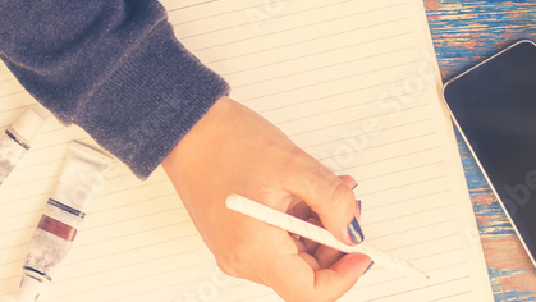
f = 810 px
I'd like to know the width of the white pen at pixel (x=319, y=234). I need it in centimeters. Number only.
Answer: 0.8
please estimate depth for the open notebook at pixel (x=147, y=238)
I need it in centimeters. Number only.
Answer: 46.7
